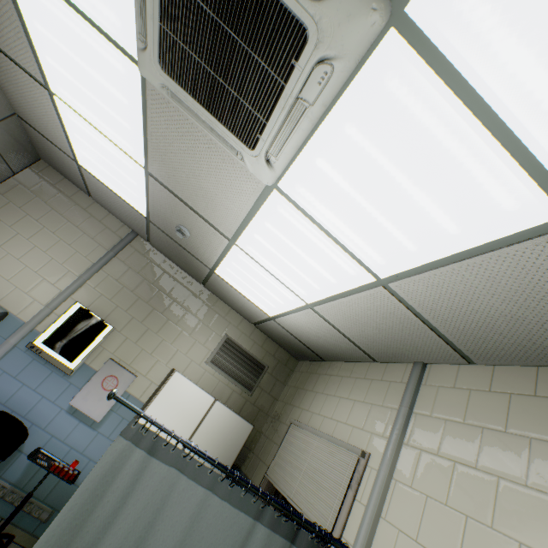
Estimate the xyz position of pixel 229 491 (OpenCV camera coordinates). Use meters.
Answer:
(-0.20, 0.95, 1.20)

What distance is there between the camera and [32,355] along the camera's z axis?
3.22 metres

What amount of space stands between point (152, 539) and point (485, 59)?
6.65 ft

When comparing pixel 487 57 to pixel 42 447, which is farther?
pixel 42 447

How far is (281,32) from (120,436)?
1671mm

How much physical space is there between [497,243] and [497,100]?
0.64 meters

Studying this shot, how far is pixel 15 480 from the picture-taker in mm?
2902

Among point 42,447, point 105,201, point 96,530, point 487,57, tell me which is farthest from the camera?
point 105,201

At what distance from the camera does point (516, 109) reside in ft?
2.93

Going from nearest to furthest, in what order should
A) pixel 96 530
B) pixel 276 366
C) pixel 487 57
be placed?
pixel 487 57 → pixel 96 530 → pixel 276 366

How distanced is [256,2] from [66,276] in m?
3.83

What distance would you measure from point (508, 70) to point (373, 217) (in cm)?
77

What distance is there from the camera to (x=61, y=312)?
345cm

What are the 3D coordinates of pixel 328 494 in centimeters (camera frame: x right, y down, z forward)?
(45, 182, 226)

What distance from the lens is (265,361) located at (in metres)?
4.29

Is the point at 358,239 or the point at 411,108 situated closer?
the point at 411,108

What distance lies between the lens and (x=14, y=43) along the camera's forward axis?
2105 millimetres

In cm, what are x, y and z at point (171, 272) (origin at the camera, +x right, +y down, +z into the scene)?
(-153, -2, 410)

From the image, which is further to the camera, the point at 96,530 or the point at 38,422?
the point at 38,422

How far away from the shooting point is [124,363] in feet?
11.7

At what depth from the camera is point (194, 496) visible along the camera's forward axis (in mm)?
1141

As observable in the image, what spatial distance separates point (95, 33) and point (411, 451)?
3.43m

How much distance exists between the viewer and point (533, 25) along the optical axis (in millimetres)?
751
